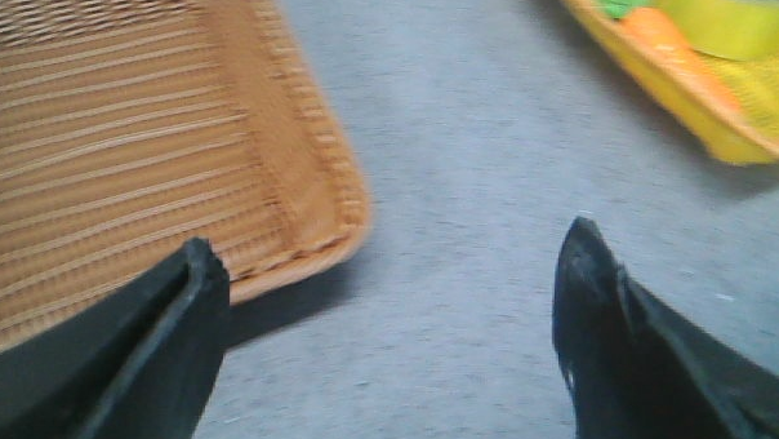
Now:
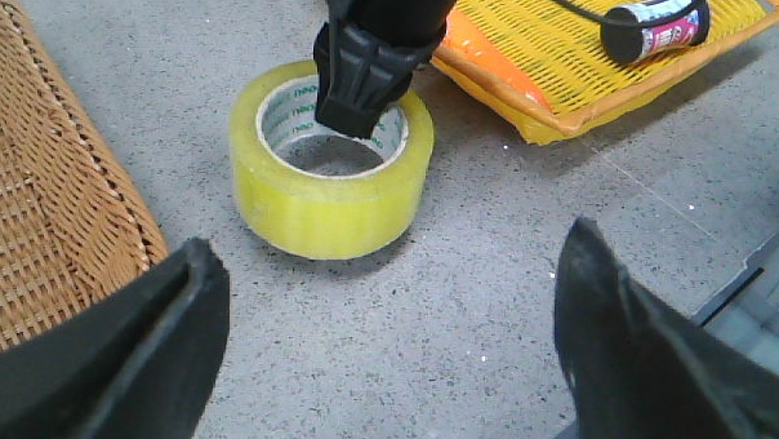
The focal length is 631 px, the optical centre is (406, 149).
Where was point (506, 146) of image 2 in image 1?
[692, 160]
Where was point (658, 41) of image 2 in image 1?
out of view
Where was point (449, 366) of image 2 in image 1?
hidden
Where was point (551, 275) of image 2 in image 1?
[726, 301]
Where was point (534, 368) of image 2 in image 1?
hidden
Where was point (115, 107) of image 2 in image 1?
[315, 62]
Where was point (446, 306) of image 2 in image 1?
hidden
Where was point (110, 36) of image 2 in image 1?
out of view
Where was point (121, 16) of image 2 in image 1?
out of view
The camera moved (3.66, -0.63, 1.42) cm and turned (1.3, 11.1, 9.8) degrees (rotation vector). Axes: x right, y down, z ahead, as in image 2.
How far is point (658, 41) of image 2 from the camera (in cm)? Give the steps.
Match in image 1: out of view, so can't triangulate
Depth by eye ≈ 50.1 cm
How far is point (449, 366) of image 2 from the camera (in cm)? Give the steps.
Match in image 1: hidden, so can't triangulate
Depth by eye ≈ 33.5 cm
